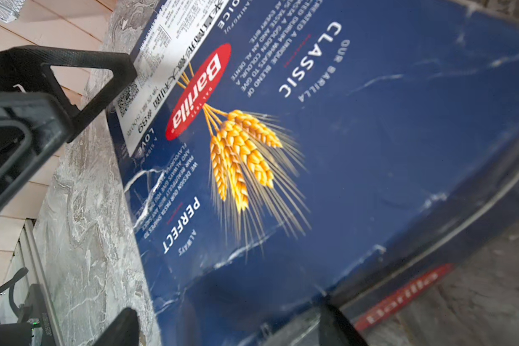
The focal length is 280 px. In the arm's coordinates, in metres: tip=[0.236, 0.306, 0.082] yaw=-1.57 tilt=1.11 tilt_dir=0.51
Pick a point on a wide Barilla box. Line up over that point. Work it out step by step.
Wide Barilla box: at (334, 119)
Spot straight below the gripper: (222, 321)
Gap right in the image ≈ 0.048 m
Gap up in the image ≈ 0.053 m
Image right, in the arm's axes = (cos(yaw), sin(yaw)) = (cos(-1.57), sin(-1.57)) = (0.001, -1.000)
Image up, in the arm's axes = (-sin(yaw), cos(yaw)) = (1.000, 0.001)
Move = gap right × image right + gap up × image up = 0.048 × (0.001, -1.000) + 0.053 × (1.000, 0.001) = (0.053, -0.048) m
Goal = tip + move = (0.236, 0.306) + (0.053, -0.048) = (0.289, 0.258) m
Distance to move = √(0.053² + (-0.048)²) = 0.072 m
Already lined up (within 0.02 m)? 0.072 ≥ 0.02, so no
